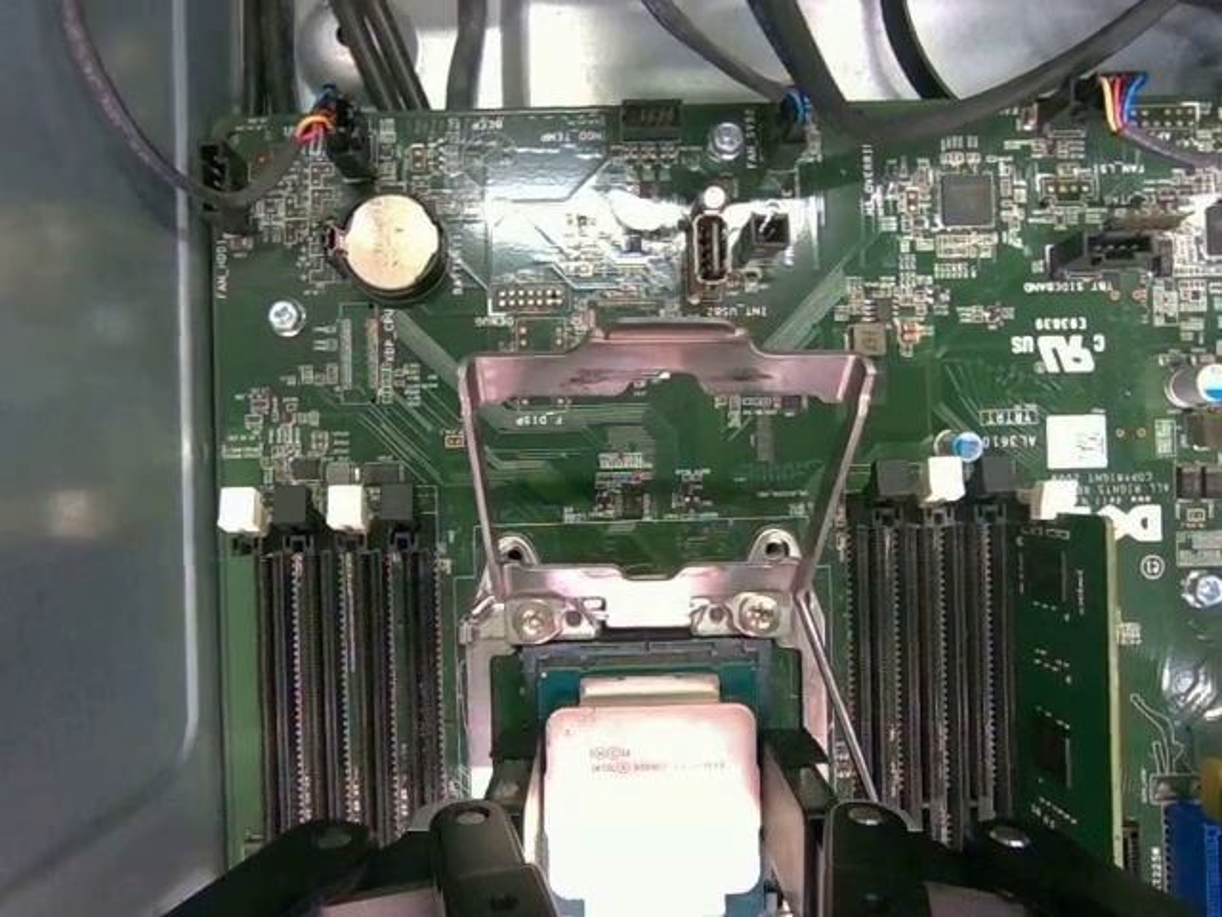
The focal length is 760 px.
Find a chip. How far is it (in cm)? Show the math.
Pixel: (965, 205)
Opposite edges: (940, 200), (993, 200)
Apparent size = 993 − 940 = 53 px
Actual size ≈ 1.2 cm
Depth = focal length × actual size / apparent size = 760 × 1.2 / 53 = 17.2 cm
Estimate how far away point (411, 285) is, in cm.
15.6
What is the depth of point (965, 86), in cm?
17.7
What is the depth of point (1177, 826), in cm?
16.0
